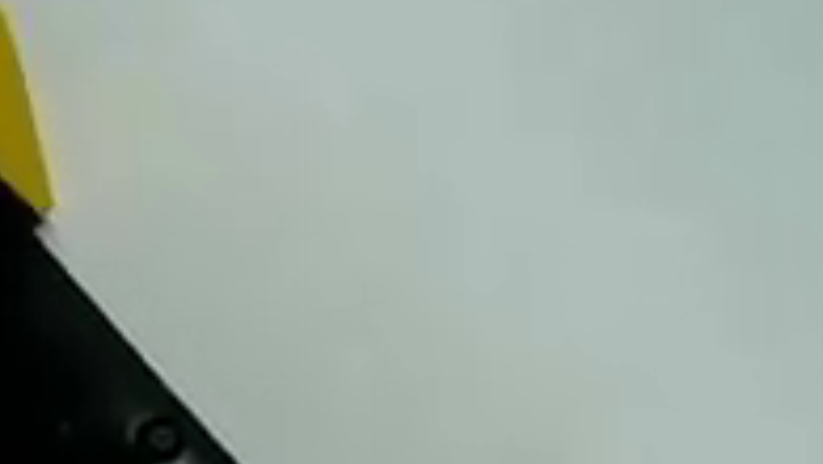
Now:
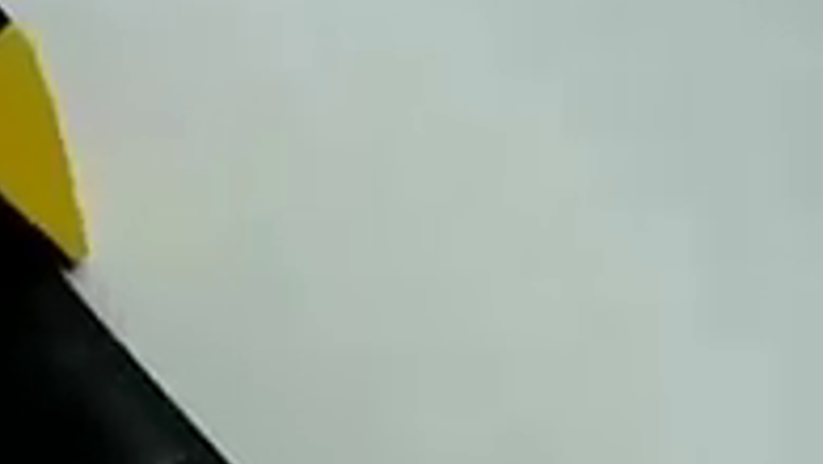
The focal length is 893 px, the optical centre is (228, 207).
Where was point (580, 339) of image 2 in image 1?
[538, 298]
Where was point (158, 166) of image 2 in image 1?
[138, 134]
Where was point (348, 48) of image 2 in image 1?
[320, 28]
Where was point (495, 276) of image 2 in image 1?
[456, 237]
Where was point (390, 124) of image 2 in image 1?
[358, 97]
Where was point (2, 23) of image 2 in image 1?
out of view
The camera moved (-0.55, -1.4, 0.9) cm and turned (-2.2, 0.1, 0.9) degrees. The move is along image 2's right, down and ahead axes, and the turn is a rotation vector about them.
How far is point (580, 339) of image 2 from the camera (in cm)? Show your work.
In image 1: (538, 298)
Lens distortion: too large to triangulate
Estimated depth: about 15.4 cm
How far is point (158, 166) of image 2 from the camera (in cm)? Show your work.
In image 1: (138, 134)
Lens distortion: small
Corrected for the turn = (138, 134) rotated by (2.2, -0.1, -0.9) degrees = (135, 101)
Disparity in y = 101 - 166 = -65 px
Pixels from centre = 101 - 207 = -106 px
Depth = (focal length * move down - pixels from centre * move ahead) / disparity = (893 * (-1.4) - (-106) * 0.9) / (-65) = (-1250.2 - (-95.4)) / (-65) = -1154.8 / (-65) = 17.8 cm
